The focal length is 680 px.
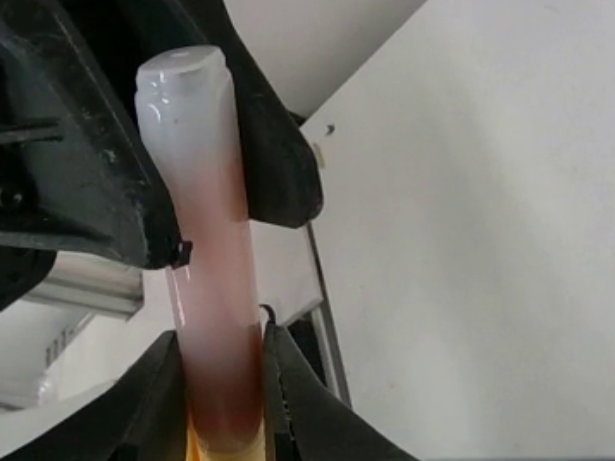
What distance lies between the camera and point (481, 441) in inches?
15.75

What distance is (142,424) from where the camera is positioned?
88 mm

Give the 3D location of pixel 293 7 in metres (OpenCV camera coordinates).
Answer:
(-0.012, -0.181, 0.559)

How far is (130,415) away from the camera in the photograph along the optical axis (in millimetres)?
91

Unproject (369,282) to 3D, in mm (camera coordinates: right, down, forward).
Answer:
(45, 39, 506)

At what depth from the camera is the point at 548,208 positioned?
40.6cm

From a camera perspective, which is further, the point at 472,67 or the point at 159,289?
the point at 159,289

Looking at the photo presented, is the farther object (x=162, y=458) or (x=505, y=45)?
(x=505, y=45)

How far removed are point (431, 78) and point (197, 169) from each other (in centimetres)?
42.0

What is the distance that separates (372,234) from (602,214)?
0.17 m

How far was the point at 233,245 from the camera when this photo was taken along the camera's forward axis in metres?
0.12

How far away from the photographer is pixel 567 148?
0.41 meters

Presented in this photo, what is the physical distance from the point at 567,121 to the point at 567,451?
0.19m

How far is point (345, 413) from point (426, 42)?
18.39 inches

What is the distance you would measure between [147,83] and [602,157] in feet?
1.10

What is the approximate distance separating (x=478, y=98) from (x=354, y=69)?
0.589 ft

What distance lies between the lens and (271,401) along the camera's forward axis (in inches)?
3.88

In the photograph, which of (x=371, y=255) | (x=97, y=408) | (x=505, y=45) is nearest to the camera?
(x=97, y=408)

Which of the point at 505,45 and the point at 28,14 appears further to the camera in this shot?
the point at 505,45

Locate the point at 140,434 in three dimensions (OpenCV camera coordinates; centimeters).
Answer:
(-2.1, 2.6, 8.4)

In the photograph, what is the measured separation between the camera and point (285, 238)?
0.59m

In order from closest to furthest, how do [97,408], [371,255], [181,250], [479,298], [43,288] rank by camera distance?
[97,408] → [181,250] → [479,298] → [371,255] → [43,288]

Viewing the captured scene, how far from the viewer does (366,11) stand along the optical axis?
0.57 m
